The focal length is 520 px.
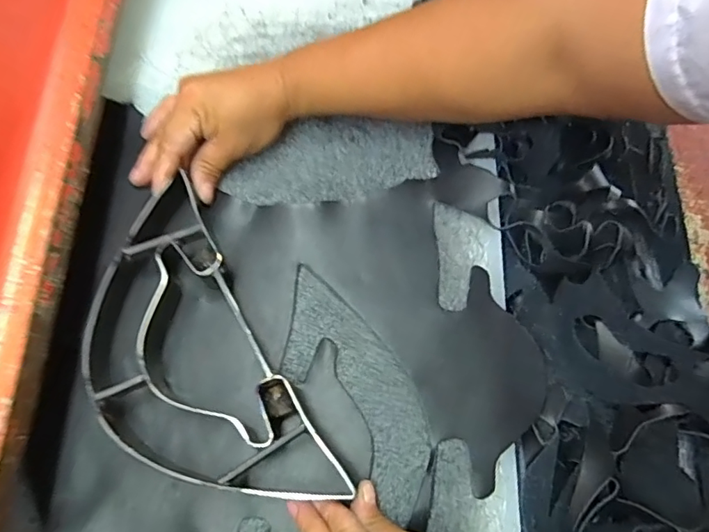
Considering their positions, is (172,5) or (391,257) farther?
(172,5)

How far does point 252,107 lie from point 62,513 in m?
0.312

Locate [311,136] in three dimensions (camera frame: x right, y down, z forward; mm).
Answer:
(-37, -110, 446)

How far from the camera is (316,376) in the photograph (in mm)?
375

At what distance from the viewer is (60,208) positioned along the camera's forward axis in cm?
36.3

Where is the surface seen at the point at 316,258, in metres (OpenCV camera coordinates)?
(-0.029, -0.006, 0.404)

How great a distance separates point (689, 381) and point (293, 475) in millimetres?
272

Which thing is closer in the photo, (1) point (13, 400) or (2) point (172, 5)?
(1) point (13, 400)

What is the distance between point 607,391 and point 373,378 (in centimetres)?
16.5

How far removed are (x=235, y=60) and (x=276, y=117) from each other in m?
0.116

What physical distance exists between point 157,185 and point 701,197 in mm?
436

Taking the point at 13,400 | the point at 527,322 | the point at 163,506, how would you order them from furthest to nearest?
the point at 527,322 > the point at 163,506 > the point at 13,400

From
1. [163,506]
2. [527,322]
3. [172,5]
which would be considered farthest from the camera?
[172,5]

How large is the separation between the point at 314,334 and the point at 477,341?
0.119 m

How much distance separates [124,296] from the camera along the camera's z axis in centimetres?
42.3

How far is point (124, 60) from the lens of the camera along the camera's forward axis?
1.591ft

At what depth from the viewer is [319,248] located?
40.7 cm

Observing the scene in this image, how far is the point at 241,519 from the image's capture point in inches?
13.61

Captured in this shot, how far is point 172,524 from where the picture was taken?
34.6 cm

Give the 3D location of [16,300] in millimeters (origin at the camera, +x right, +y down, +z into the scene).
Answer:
(-214, 22, 335)

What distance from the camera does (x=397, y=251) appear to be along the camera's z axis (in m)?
0.398

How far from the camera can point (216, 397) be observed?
36.9cm

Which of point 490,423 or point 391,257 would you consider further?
point 391,257
